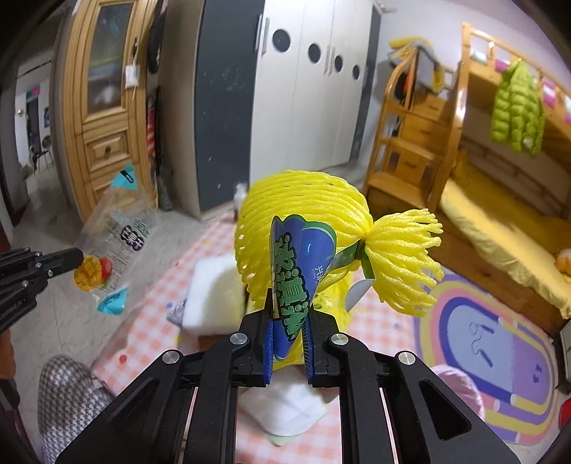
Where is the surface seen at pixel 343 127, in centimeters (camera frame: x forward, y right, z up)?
(196.9, 55.7, 116.1)

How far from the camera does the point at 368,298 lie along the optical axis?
36.5cm

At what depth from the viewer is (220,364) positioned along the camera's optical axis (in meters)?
0.061

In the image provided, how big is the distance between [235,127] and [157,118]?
1.818 ft

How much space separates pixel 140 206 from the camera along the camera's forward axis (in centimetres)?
19.5

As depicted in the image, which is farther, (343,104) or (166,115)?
(343,104)

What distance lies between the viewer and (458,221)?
3.127 ft

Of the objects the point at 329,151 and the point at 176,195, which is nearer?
the point at 176,195

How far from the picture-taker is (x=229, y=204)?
1.349 metres

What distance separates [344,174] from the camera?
7.107 feet

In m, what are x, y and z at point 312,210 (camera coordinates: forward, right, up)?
(0.121, 0.013, 0.018)

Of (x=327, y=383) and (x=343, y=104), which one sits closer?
(x=327, y=383)

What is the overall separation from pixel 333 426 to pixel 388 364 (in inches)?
8.54

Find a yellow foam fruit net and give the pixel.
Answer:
(309,195)

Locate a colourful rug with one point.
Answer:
(493, 343)

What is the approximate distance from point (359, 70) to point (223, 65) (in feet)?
5.311

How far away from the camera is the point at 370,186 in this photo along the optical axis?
4.452 ft

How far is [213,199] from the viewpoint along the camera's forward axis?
1.231 meters

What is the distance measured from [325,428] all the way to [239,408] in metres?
0.105

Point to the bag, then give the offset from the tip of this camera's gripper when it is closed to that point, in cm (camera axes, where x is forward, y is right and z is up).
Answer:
(114, 246), offset (4.3, -17.7, 3.2)
